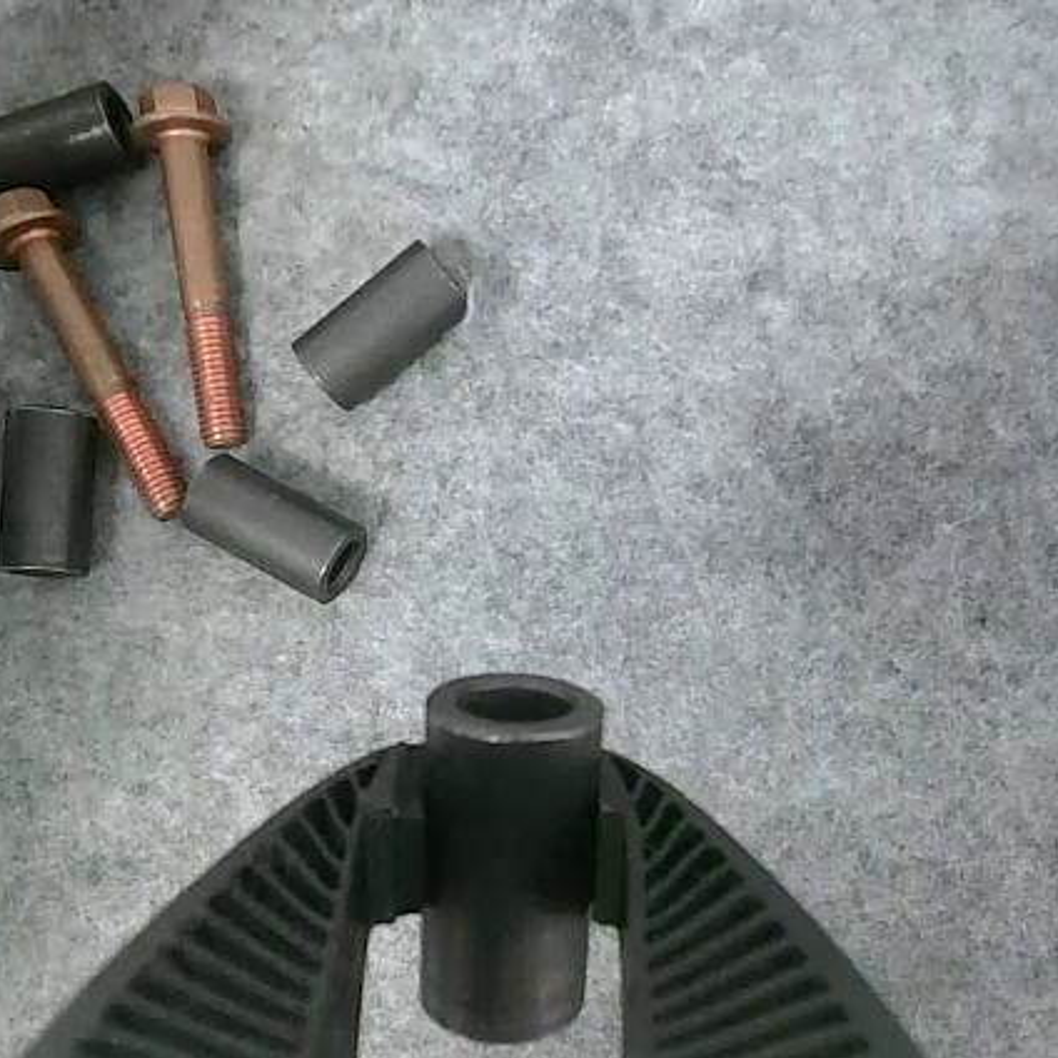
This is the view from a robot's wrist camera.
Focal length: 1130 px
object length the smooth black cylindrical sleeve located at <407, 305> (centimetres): 3.4
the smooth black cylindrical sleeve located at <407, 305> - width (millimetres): 17
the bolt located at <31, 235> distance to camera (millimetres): 237
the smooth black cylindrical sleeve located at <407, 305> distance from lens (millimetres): 224
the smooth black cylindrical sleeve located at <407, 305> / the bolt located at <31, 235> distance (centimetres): 8.3
